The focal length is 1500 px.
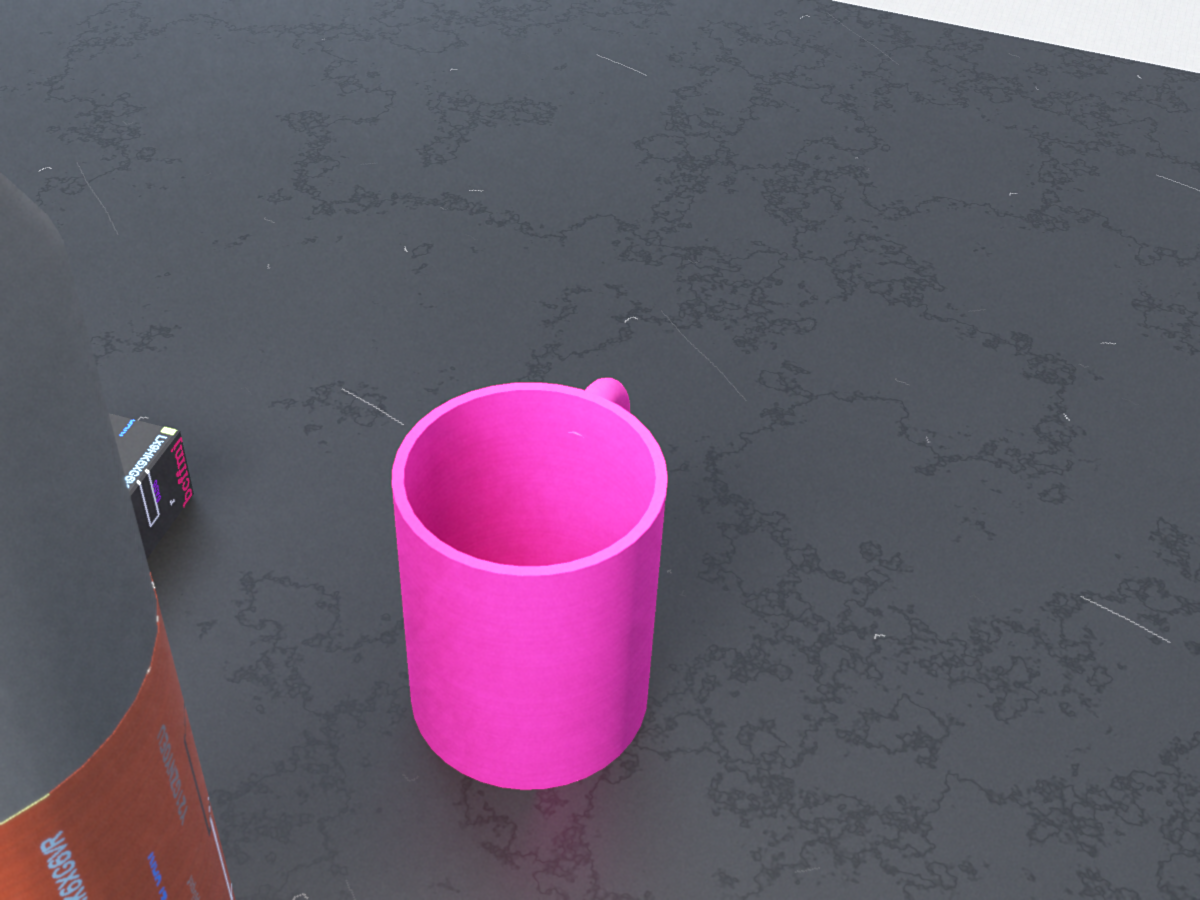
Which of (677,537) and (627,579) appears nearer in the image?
(627,579)

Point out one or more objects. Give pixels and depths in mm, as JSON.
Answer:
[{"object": "mug", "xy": [533, 633], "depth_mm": 387}]

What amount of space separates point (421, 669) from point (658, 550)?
0.252 feet

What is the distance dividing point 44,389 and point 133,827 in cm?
10.0

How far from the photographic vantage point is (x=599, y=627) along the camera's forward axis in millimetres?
394

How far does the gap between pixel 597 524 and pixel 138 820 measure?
0.650 ft

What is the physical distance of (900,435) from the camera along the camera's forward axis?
0.551 meters

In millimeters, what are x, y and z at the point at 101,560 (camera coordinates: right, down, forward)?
(-81, 18, 243)

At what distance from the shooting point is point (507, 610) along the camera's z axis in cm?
38.1

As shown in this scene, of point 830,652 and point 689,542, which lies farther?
point 689,542

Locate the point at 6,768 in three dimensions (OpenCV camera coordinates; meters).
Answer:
(-0.095, 0.051, 0.240)

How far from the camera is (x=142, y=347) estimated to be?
57.3 centimetres

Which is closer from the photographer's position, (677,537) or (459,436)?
(459,436)

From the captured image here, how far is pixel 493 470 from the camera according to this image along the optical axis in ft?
1.446

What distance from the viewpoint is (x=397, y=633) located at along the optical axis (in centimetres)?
47.6

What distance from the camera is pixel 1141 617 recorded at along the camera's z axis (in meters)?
0.491

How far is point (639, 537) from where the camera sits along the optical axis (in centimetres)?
38.3

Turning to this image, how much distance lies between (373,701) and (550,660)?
0.085 metres
